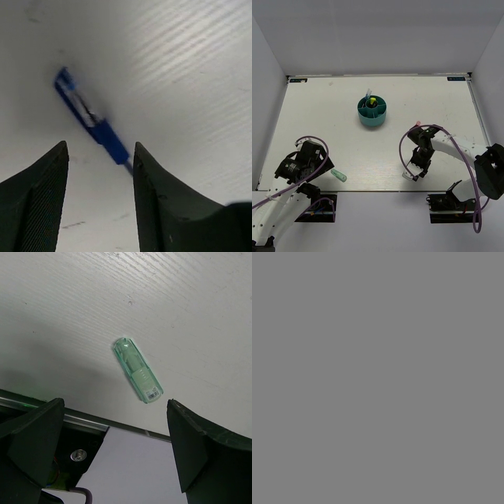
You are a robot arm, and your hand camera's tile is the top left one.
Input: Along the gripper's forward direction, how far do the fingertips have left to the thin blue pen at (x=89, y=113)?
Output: Roughly 0.030 meters ahead of the tips.
